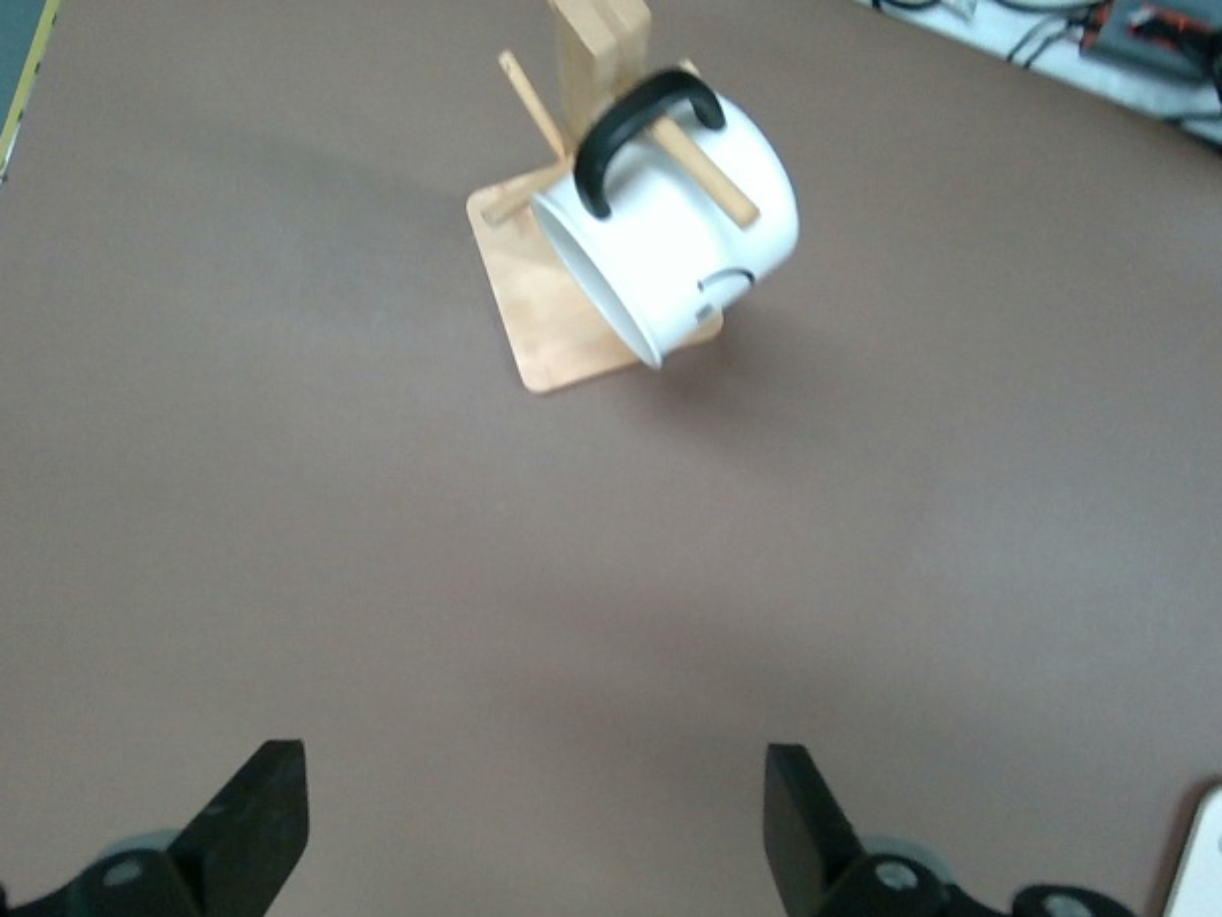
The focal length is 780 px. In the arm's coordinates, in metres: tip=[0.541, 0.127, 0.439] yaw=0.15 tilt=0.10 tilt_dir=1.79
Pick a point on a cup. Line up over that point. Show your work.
Cup: pixel (684, 228)
Where the gripper would land: (578, 579)
Offset right in the image ≈ 0.052 m
Offset up in the image ≈ 0.170 m
Image right, in the arm's axes = (cos(yaw), sin(yaw)) = (cos(0.15), sin(0.15)) = (0.989, 0.149)
Image up, in the arm's axes = (-sin(yaw), cos(yaw)) = (-0.149, 0.989)
Move = offset right · image right + offset up · image up = 0.052 · (0.989, 0.149) + 0.170 · (-0.149, 0.989) = (0.026, 0.176) m
New position = tip + move = (0.541, 0.127) + (0.026, 0.176) = (0.567, 0.303) m
Length of the move = √(0.026² + 0.176²) = 0.178 m
Lined up before the move (within 0.02 m)? 0.178 ≥ 0.02, so no
